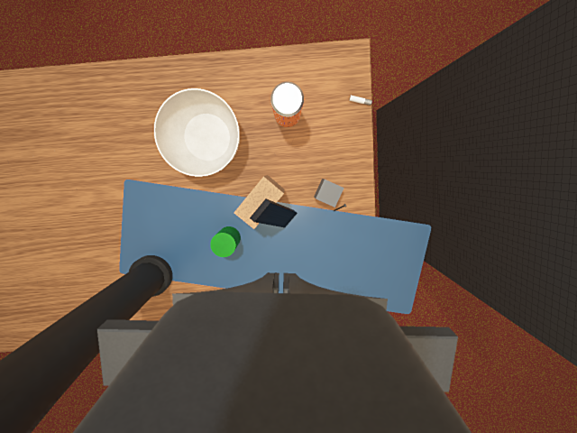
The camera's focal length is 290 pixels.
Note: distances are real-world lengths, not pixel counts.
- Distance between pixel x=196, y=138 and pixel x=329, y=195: 29.2 centimeters
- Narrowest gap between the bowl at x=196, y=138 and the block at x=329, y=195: 17.5 centimeters
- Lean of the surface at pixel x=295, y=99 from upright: 90°
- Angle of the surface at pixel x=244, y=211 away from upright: 90°
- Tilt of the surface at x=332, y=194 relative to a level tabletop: 0°
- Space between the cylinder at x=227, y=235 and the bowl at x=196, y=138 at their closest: 11.3 centimeters
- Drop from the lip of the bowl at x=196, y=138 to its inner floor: 6.9 centimeters
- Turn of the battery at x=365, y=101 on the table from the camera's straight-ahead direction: 76°
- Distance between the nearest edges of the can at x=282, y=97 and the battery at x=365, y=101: 10.0 centimeters
